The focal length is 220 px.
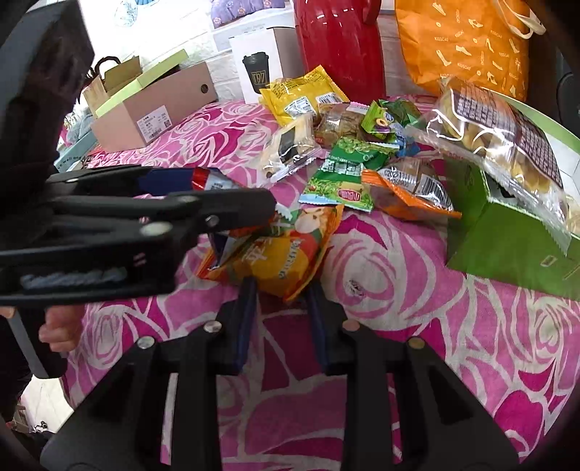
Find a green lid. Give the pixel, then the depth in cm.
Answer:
[157, 71], 33.3 cm

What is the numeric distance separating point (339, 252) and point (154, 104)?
1.531 ft

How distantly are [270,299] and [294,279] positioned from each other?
0.104 ft

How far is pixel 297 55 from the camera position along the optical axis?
1.076 ft

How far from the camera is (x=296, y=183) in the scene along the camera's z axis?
0.19 m

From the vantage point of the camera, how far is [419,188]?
11.2cm

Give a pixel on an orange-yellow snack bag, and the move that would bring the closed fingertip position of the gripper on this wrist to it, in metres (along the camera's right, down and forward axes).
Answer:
[286,254], offset (0.002, -0.023, -0.013)

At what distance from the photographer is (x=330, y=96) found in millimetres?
233

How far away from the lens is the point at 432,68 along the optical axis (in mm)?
189

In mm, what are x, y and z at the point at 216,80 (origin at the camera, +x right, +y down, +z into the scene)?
(-166, -386, 473)

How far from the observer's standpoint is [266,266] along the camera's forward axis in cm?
11.7

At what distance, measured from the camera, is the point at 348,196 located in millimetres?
151

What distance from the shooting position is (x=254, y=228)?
0.436 ft

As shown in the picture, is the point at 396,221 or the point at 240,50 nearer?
the point at 396,221

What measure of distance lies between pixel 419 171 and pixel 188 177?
146 millimetres

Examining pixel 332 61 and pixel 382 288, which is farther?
pixel 332 61

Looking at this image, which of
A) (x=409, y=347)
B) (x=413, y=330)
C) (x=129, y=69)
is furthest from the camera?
(x=129, y=69)

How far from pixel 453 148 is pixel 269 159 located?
150mm

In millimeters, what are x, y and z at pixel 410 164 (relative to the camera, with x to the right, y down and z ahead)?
(82, -40, 119)
